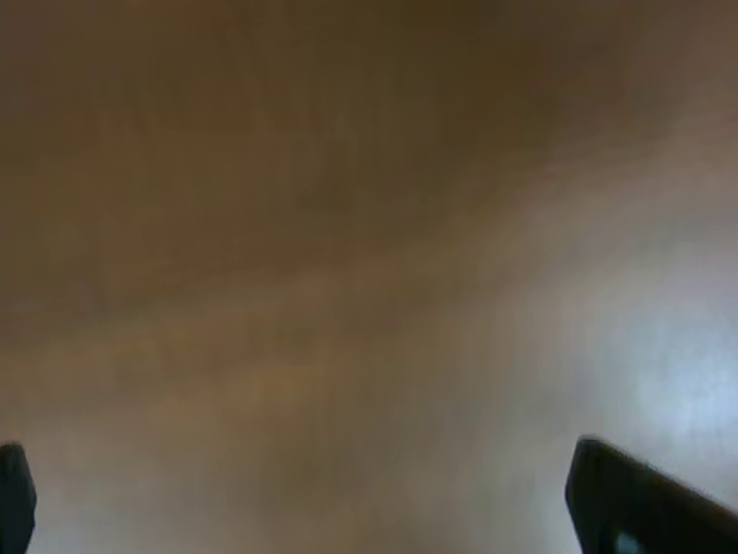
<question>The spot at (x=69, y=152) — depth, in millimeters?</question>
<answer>314 mm</answer>
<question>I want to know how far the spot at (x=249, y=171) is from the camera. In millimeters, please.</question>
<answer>334 mm</answer>
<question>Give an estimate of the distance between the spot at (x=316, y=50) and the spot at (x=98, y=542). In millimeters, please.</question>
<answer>335 mm</answer>
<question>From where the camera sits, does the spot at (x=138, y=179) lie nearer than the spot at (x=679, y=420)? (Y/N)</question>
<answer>Y</answer>
